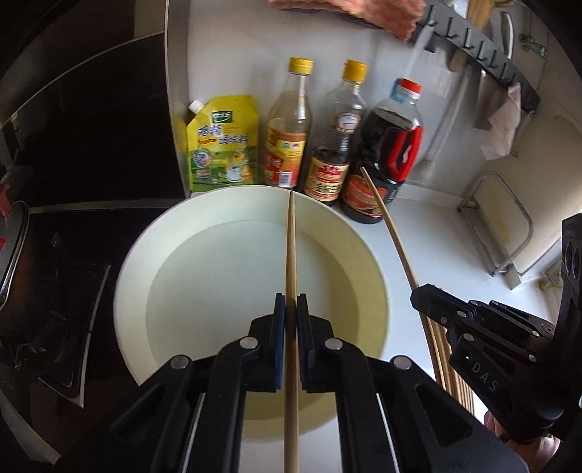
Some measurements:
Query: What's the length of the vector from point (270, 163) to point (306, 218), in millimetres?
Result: 109
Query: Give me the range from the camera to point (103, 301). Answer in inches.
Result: 9.1
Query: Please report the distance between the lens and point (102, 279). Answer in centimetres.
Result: 24.9
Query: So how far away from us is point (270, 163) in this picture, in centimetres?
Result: 33.3
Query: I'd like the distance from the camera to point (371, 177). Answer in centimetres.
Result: 32.0
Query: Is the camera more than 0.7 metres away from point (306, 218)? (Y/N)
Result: N.
